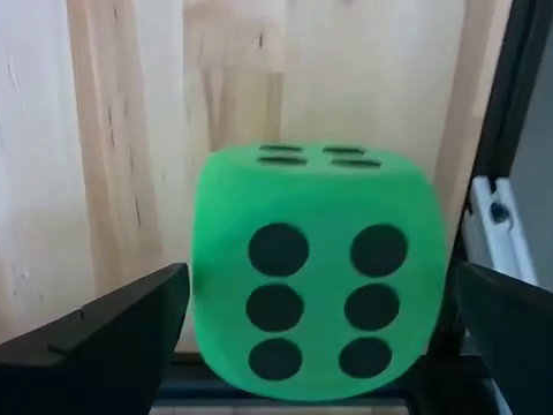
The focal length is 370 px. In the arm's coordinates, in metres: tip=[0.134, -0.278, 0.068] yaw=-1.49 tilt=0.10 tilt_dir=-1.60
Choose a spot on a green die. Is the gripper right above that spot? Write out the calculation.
Green die: pixel (317, 293)
Going straight down, the gripper lands at: (325, 276)
Offset right in the image ≈ -0.003 m
Offset up in the image ≈ -0.005 m
Image right, in the arm's axes = (cos(yaw), sin(yaw)) = (cos(-1.49), sin(-1.49)) = (0.081, -0.997)
Image up, in the arm's axes = (-sin(yaw), cos(yaw)) = (0.997, 0.081)
Move = offset right × image right + offset up × image up = -0.003 × (0.081, -0.997) + (-0.005) × (0.997, 0.081) = (-0.005, 0.003) m
Target = tip + move = (0.134, -0.278) + (-0.005, 0.003) = (0.129, -0.275) m
Distance to move = √((-0.005)² + 0.003²) = 0.006 m
Lined up (within 0.02 m)? 0.006 < 0.02, so yes
